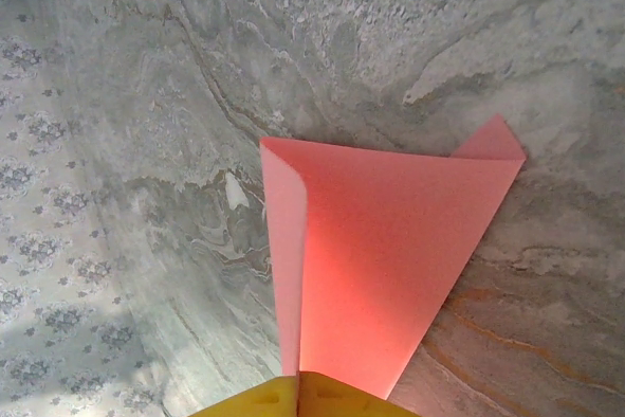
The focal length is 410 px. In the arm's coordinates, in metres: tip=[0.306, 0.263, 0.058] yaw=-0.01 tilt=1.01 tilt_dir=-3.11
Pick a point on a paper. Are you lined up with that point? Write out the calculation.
Paper: at (374, 232)
Going straight down, the gripper lands at: (425, 328)
Offset right in the picture ≈ -0.020 m
Offset up in the picture ≈ 0.022 m
Picture right, in the arm's axes = (cos(yaw), sin(yaw)) = (cos(-0.01), sin(-0.01)) = (1.000, -0.010)
Picture up, in the arm's axes = (-sin(yaw), cos(yaw)) = (0.010, 1.000)
Move = offset right * picture right + offset up * picture up = -0.020 * (1.000, -0.010) + 0.022 * (0.010, 1.000) = (-0.020, 0.022) m
Goal = tip + move = (0.306, 0.263) + (-0.020, 0.022) = (0.286, 0.285) m
Distance to move = sqrt((-0.020)^2 + 0.022^2) = 0.030 m
Lined up (within 0.02 m)? 0.030 >= 0.02, so no
